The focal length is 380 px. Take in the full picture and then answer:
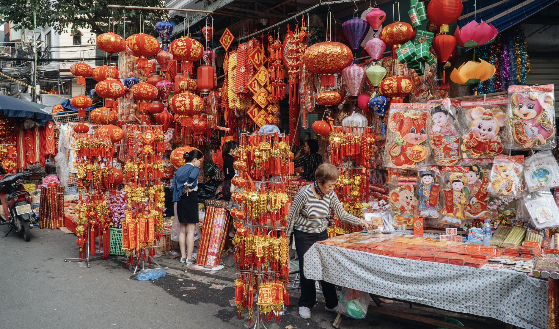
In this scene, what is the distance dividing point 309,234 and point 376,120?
2527 millimetres

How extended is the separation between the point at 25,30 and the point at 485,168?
2524 centimetres

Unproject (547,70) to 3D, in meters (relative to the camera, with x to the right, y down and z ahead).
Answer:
(3.55, -1.25, 5.00)

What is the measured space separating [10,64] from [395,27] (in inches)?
852

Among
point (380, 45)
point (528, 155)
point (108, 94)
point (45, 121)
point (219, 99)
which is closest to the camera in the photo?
point (528, 155)

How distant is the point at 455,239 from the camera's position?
3.54 m

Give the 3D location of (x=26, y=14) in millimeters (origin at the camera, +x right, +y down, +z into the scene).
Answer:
(-7675, -4542, 11453)

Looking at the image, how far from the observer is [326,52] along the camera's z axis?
470cm

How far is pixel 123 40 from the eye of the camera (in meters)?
6.26

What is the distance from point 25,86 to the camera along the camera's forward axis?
64.5ft

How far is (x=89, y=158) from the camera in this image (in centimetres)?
543

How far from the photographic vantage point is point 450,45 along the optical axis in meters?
4.15

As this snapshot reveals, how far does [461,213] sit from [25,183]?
12.1 meters

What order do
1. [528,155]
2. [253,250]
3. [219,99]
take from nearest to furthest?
[253,250] < [528,155] < [219,99]

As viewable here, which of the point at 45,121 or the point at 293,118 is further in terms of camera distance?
the point at 45,121

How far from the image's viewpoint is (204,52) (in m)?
7.17

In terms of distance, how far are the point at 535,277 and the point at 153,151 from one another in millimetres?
4541

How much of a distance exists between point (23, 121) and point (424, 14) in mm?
9742

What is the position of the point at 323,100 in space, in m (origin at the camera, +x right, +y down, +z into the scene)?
(0.63, -0.90, 5.36)

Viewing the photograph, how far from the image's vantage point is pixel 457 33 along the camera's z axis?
13.7 ft

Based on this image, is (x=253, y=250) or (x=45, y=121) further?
(x=45, y=121)

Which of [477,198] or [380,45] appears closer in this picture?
[477,198]

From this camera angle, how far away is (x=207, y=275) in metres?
5.09
